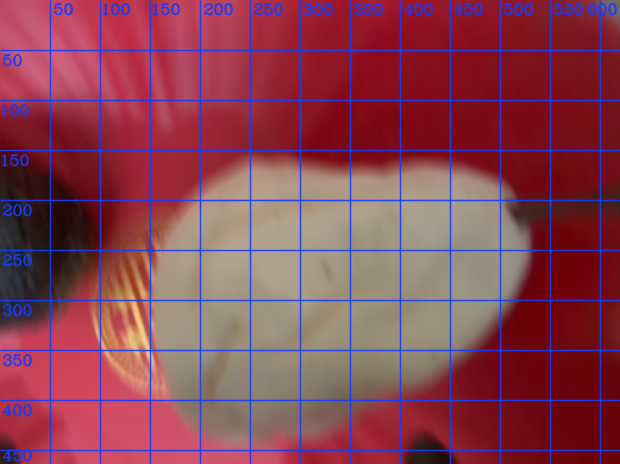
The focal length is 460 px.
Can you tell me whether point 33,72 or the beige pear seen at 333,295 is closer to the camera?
The beige pear seen at 333,295, I think.
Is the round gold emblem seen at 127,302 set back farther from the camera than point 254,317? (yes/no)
yes
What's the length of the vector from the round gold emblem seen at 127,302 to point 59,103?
That's roughly 7.2 cm.
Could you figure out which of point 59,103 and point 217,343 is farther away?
Point 59,103 is the more distant one.
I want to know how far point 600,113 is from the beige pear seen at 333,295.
Roughly 6.0 cm.
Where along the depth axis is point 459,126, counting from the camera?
I'd say 11.9 cm.
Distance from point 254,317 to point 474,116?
Around 6.7 cm, point to point.
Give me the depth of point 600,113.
About 10.1 cm from the camera.
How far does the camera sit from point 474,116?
About 11.6 cm from the camera.
